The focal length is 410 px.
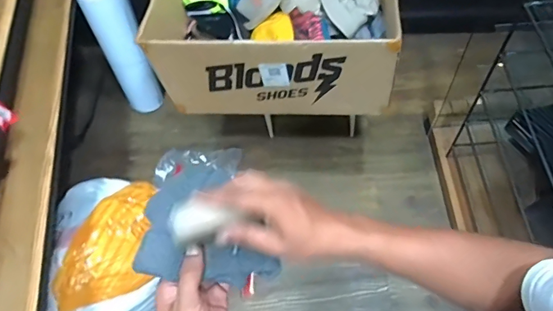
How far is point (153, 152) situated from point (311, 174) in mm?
727

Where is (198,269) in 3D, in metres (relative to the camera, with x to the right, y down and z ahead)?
(-0.077, 0.115, 0.443)

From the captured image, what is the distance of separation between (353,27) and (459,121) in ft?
1.99

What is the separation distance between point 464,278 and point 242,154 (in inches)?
50.87

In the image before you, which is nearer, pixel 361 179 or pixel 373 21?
pixel 373 21

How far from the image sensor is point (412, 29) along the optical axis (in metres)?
2.01

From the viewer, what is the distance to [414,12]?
1.91 meters

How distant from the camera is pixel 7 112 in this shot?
954 mm

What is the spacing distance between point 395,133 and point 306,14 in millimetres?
804

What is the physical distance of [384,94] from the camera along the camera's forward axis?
114.4 centimetres

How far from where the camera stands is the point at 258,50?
3.549 ft

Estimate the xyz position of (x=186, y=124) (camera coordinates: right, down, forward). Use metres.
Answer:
(-0.391, -0.145, 1.888)

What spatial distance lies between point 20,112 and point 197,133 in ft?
2.56

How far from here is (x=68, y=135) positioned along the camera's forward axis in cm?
181.1

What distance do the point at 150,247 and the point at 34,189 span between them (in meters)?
0.84

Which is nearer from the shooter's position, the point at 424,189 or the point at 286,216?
the point at 286,216

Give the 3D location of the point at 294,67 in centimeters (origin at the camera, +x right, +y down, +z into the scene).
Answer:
(5.4, -24.9, 112.4)

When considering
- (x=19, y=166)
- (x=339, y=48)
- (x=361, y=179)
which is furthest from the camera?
(x=361, y=179)

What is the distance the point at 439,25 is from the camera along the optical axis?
190.4 cm

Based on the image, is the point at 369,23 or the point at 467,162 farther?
the point at 467,162

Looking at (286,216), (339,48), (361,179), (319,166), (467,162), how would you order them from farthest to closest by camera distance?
(319,166)
(361,179)
(467,162)
(339,48)
(286,216)

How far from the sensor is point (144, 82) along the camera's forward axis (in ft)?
5.78

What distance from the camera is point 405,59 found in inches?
72.11
